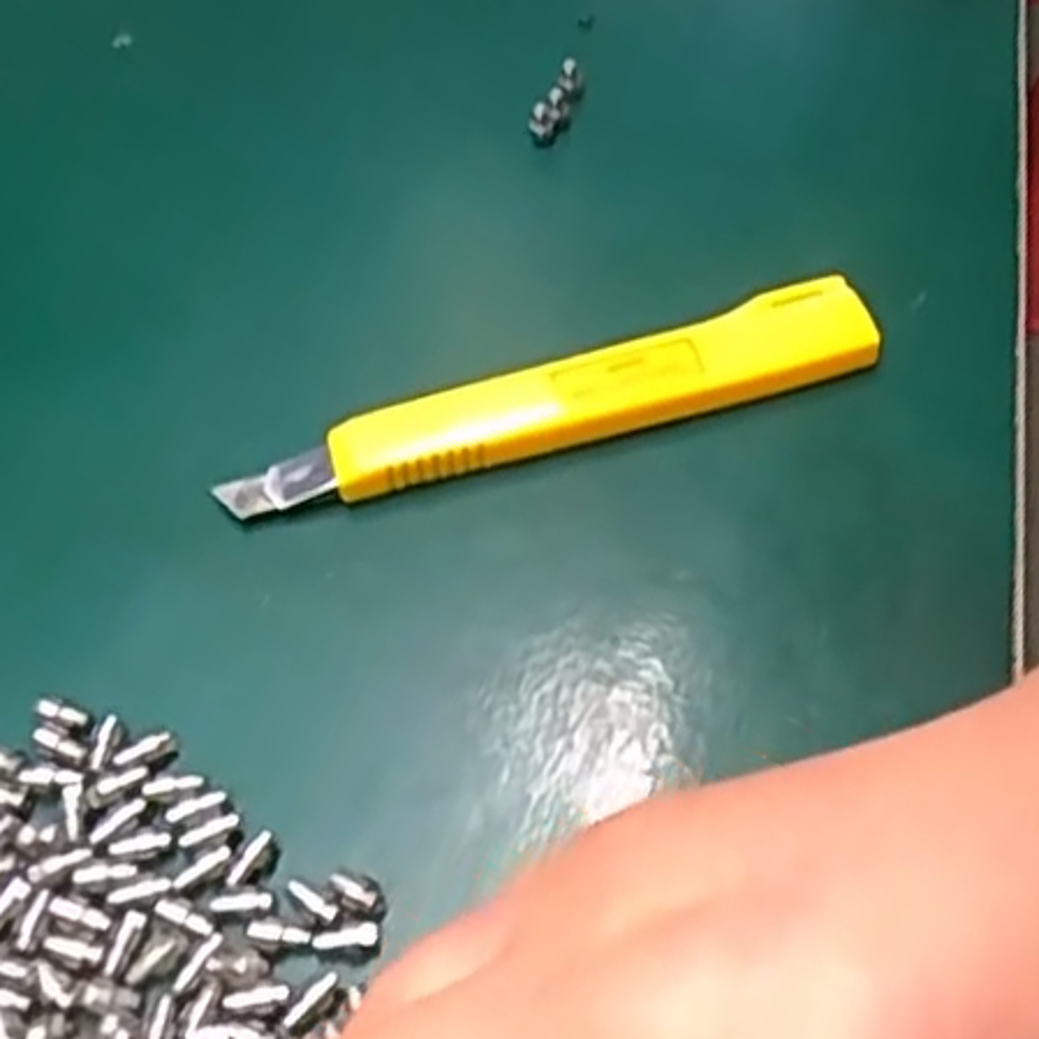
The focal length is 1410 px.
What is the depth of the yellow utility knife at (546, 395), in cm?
28.7
